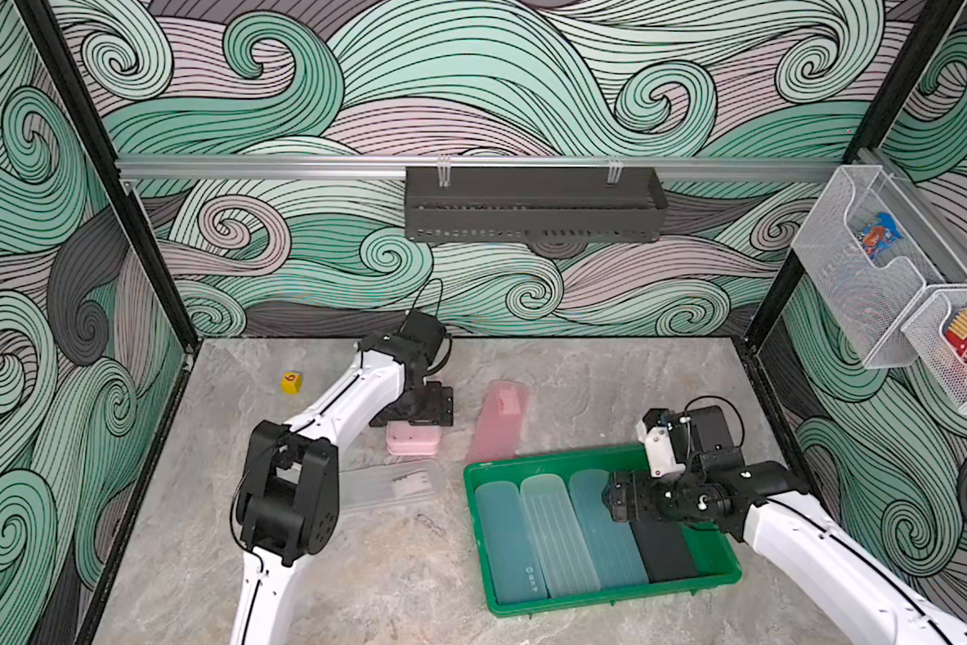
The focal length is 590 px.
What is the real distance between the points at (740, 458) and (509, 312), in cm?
65.6
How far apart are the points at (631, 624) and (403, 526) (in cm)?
37.2
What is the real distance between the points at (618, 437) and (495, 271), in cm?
39.3
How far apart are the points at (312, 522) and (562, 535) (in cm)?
46.6
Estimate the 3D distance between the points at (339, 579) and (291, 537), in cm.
33.9
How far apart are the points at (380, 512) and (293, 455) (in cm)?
37.9
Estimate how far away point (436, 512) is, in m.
0.983
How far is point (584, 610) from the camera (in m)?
0.875
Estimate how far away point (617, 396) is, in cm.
114.3
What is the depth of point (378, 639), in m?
0.847
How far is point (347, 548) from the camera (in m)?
0.942
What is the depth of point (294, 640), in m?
0.849
